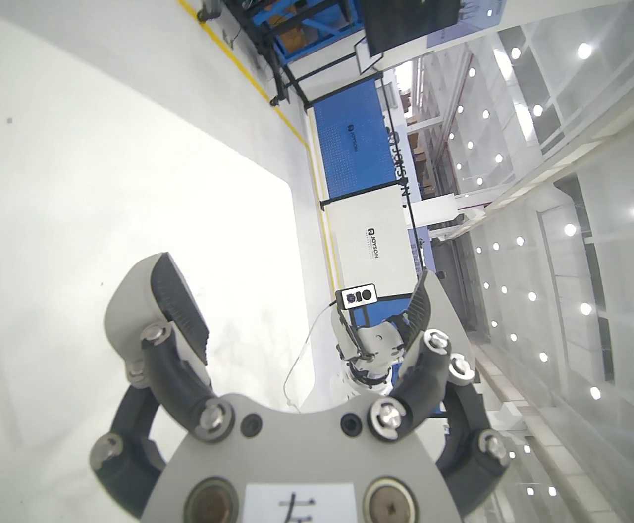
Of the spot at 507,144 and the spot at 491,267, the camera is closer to the spot at 507,144.
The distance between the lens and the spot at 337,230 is 11.2 feet.
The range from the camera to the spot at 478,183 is 18.4 feet.
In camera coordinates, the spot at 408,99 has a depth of 19.2 feet.
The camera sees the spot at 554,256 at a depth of 14.1 feet.
